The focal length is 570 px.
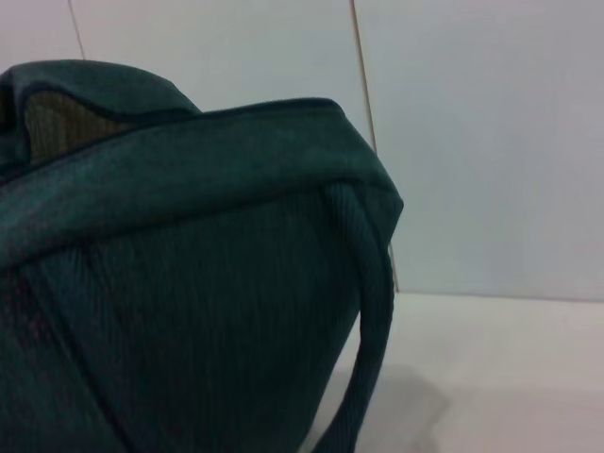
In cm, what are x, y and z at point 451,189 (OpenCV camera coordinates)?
(11.0, -3.0, 44.0)

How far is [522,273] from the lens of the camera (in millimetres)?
435

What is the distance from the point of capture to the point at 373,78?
443mm

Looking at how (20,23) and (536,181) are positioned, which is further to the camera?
(20,23)

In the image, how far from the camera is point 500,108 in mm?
405

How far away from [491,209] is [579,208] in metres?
0.059

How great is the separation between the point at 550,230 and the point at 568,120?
80mm

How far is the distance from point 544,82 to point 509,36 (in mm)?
39

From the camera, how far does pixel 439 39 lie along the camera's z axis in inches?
16.12

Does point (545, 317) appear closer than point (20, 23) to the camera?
Yes

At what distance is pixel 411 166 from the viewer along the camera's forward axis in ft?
1.476

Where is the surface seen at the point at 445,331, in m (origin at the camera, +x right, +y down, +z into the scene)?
(0.113, 0.086, 0.473)

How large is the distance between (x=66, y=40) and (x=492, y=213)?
1.551ft

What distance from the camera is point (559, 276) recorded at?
0.424 m

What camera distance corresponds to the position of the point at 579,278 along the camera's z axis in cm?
41.7

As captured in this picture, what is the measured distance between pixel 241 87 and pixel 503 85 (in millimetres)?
220

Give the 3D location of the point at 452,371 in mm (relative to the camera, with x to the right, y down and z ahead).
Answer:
(108, 108, 433)

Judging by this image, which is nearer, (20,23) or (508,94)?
(508,94)

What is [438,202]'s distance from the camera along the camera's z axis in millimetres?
448

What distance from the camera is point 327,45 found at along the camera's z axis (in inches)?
17.66

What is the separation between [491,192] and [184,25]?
0.303 meters
